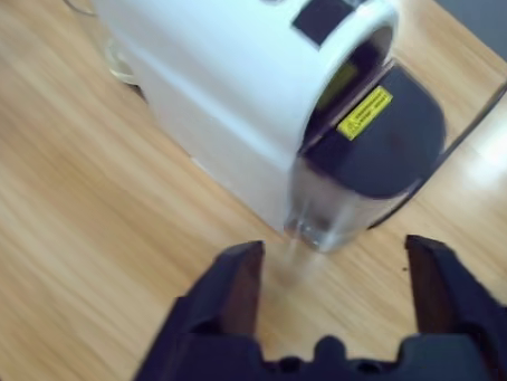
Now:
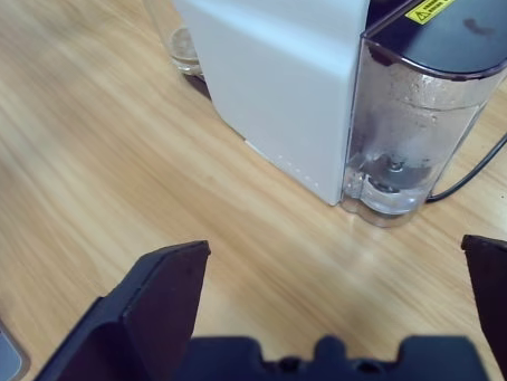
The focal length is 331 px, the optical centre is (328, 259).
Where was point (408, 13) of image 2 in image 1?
[341, 124]
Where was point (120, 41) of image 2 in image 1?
[45, 24]
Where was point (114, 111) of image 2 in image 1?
[47, 116]
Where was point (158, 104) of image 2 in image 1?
[95, 109]
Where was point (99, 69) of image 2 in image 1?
[26, 61]
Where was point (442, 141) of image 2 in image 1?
[368, 217]
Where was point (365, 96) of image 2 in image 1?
[303, 184]
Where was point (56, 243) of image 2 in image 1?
[6, 268]
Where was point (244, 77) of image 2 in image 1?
[190, 122]
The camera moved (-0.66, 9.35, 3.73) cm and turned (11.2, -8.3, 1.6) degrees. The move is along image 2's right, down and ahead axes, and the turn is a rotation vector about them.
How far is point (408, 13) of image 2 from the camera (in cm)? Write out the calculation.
Match in image 1: (341, 124)
Lens distortion: small
Without the rotation = (341, 124) rotated by (-11.2, 8.3, -1.6) degrees = (385, 192)
Shift in y = 192 - 13 = 179 px
Pixels from centre = 192 - 259 = -67 px
Depth = (focal length · move down - pixels from centre · move ahead) / shift = (331 · 9.35 - (-67) · 3.73) / 179 = (3094.85 - (-249.91)) / 179 = 3344.76 / 179 = 18.7 cm
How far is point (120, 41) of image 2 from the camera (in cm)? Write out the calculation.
Match in image 1: (45, 24)
Lens distortion: too large to triangulate
Estimated depth ≈ 40.5 cm
